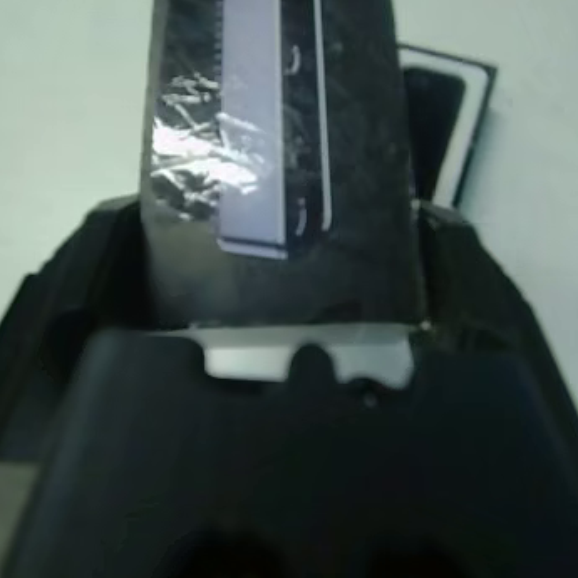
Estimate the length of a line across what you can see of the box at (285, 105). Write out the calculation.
True size ≈ 5.5 cm
Edge pixels: (145, 117), (404, 95)
Apparent size = √((404 − 145)² + (117 − 95)²) = 260 px
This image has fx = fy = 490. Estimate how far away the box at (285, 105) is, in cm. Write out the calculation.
Depth = focal length × true size ÷ apparent size = 490 × 5.5 ÷ 260 = 10.4 cm
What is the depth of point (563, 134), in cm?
23.8
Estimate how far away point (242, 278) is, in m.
0.10
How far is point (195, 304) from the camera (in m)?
0.10
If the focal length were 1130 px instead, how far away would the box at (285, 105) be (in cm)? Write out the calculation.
Depth = focal length × true size ÷ apparent size = 1130 × 5.5 ÷ 260 = 23.9 cm
